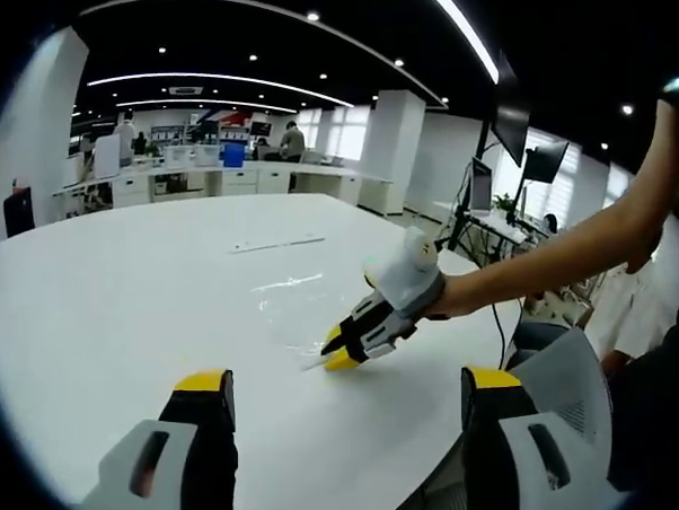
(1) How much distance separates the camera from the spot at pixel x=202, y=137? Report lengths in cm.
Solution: 472 cm.
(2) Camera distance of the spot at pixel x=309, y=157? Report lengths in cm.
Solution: 441 cm.
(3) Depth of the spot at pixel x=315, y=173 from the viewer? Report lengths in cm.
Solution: 283 cm.
